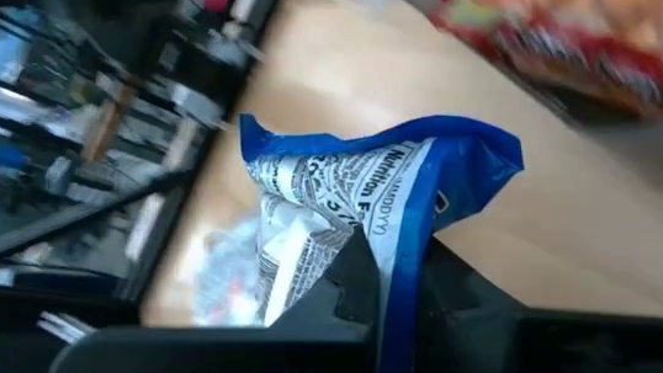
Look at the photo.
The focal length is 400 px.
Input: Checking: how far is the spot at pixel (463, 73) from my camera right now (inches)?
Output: That's 10.3 inches.
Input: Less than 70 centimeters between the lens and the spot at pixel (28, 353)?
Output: yes
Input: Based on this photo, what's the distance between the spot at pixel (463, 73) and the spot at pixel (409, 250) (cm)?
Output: I'd say 21.4 centimeters.
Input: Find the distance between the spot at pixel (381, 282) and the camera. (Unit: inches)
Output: Roughly 3.0 inches.
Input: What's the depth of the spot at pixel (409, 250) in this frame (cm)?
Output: Somewhere near 8.0 centimeters.
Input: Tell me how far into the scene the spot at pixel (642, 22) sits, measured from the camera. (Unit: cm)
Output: About 11.7 centimeters.
